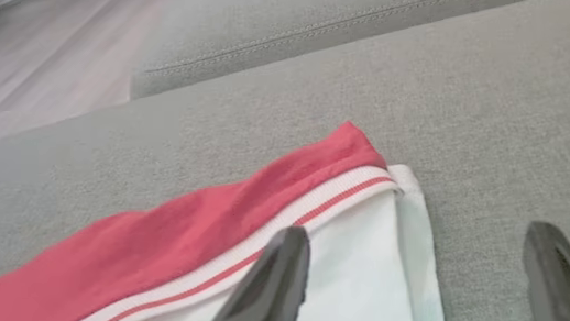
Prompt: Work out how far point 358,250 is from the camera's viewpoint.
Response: approximately 177 millimeters

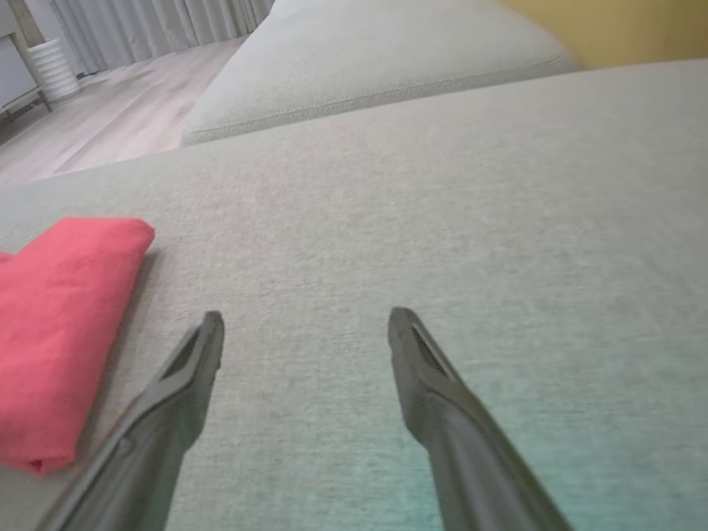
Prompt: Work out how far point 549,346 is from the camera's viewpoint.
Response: approximately 151 millimeters

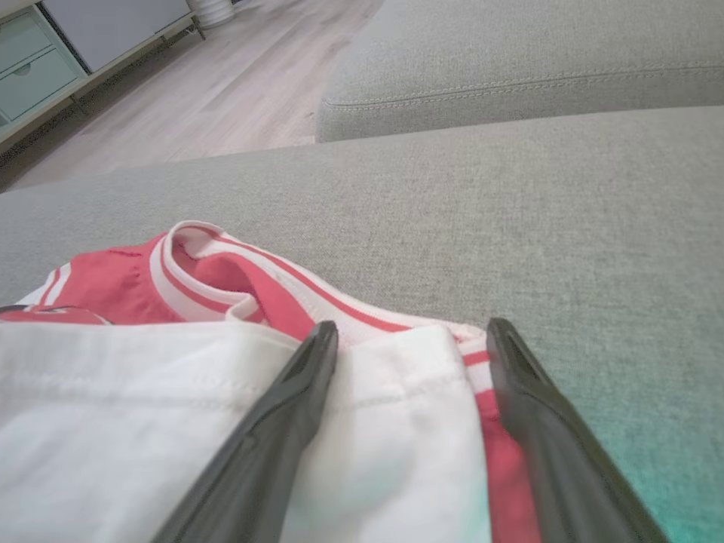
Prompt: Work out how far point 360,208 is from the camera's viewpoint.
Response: approximately 185 millimeters

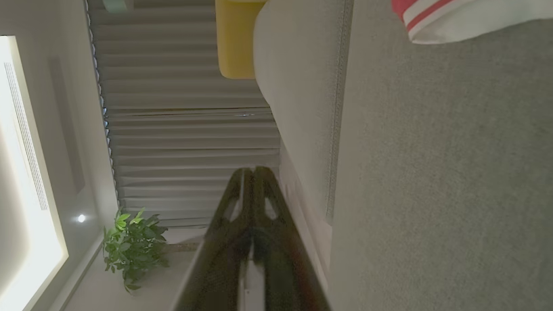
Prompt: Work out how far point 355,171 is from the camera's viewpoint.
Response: approximately 342 millimeters

